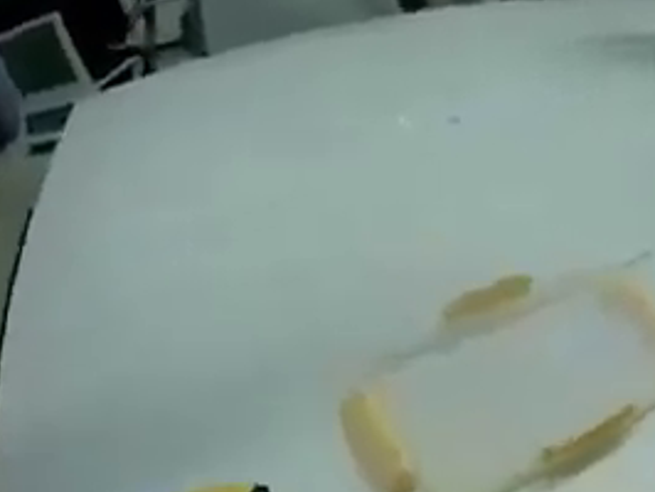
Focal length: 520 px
Point (417, 225) is how far from the camera? In inches, please. Digits only. Answer: 16.3
Give me the range from the camera to point (284, 136). In inches, please. Digits only. Answer: 23.9
How far does point (474, 225) lie from the point of view of this shot? In inches, please. Digits only. Answer: 15.8
Give me the depth of point (592, 205). In inches, please. Digits only. Answer: 15.5
